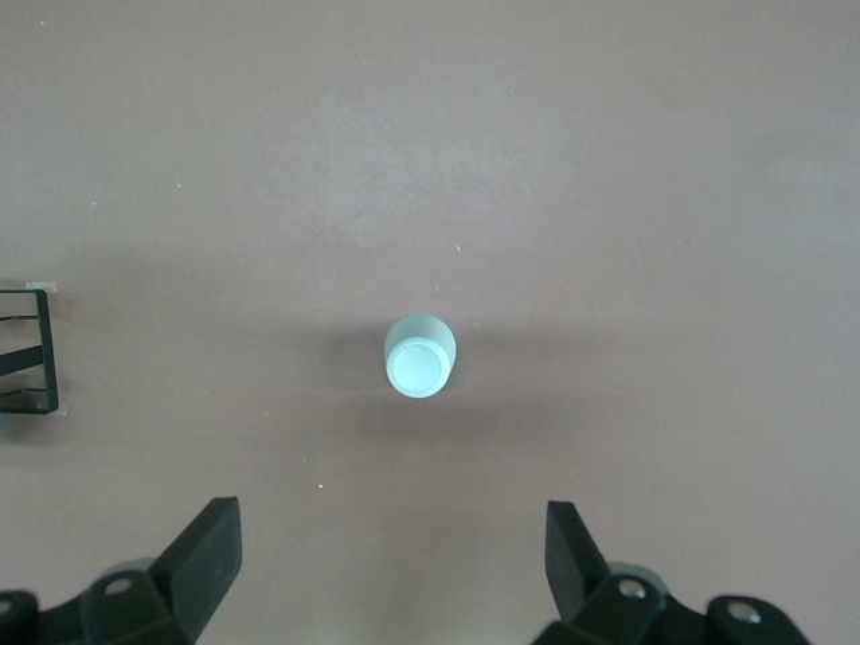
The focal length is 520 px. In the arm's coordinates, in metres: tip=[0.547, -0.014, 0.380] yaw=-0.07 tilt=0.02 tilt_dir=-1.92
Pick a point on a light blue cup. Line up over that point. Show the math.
Light blue cup: at (419, 341)
Going straight down, the gripper lands at: (419, 348)
Error right in the image ≈ 0.001 m
Error up in the image ≈ 0.006 m
Image right, in the arm's axes = (cos(yaw), sin(yaw)) = (cos(-0.07), sin(-0.07)) = (0.998, -0.070)
Image up, in the arm's axes = (-sin(yaw), cos(yaw)) = (0.070, 0.998)
Move = error right × image right + error up × image up = 0.001 × (0.998, -0.070) + 0.006 × (0.070, 0.998) = (0.001, 0.006) m
New position = tip + move = (0.547, -0.014) + (0.001, 0.006) = (0.548, -0.008) m
Length of the move = √(0.001² + 0.006²) = 0.006 m
Already lined up (within 0.02 m)? 0.006 < 0.02, so yes
